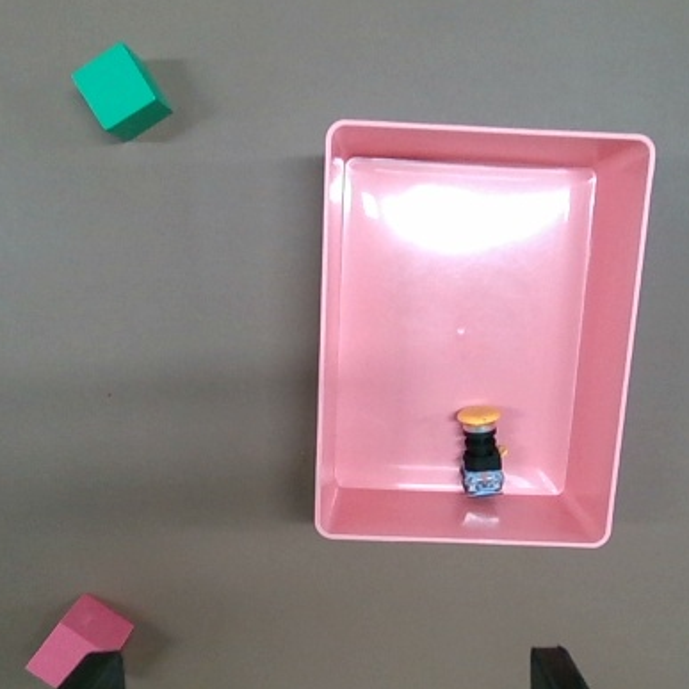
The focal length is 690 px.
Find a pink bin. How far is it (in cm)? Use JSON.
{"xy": [483, 250], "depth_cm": 61.1}
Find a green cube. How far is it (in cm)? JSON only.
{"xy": [127, 102], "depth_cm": 53.6}
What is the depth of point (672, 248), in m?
0.610
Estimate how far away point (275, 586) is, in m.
0.678
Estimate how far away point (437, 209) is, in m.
0.603
